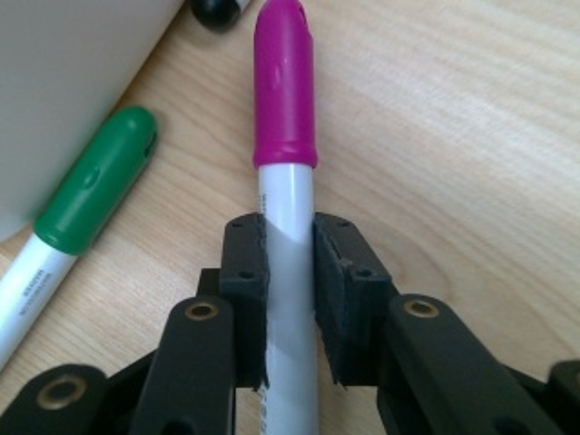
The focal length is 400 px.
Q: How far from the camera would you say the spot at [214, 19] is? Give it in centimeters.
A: 11.2
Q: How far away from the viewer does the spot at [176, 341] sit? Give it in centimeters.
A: 6.0
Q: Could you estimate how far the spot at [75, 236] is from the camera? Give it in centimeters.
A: 10.6
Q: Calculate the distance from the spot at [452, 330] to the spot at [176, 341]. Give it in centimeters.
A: 4.4
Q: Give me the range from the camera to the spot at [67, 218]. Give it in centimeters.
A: 10.4
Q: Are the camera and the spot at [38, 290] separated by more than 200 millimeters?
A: no
